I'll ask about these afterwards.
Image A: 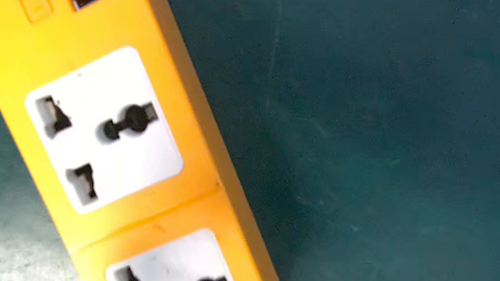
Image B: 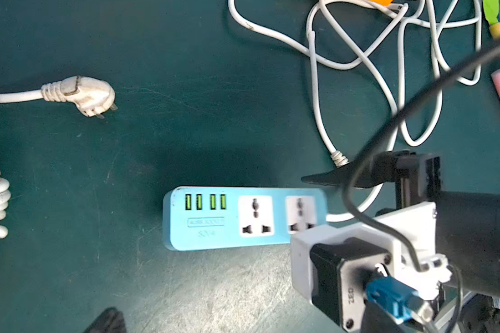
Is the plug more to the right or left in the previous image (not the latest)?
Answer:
left
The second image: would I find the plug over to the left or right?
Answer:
left
